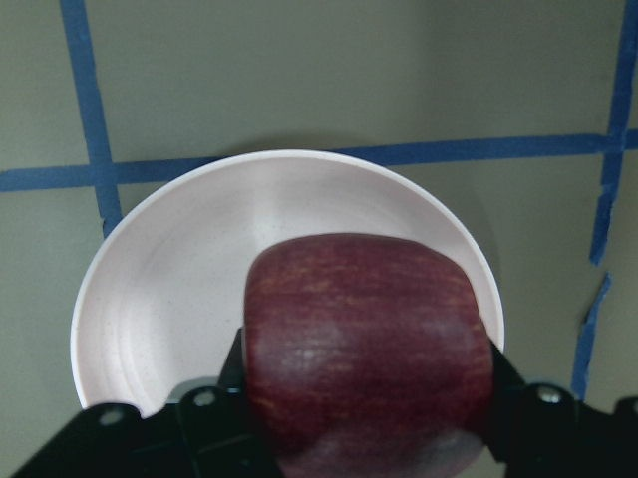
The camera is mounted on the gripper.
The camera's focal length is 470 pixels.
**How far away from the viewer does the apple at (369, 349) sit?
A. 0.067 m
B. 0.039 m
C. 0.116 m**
C

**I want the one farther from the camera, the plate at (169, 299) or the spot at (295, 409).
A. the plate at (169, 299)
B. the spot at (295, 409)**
A

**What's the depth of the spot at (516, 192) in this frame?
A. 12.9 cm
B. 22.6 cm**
B

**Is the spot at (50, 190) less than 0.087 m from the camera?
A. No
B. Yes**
A

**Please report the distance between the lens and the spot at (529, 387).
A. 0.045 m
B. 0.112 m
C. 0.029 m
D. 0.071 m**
B

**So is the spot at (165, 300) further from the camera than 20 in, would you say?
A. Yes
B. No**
B

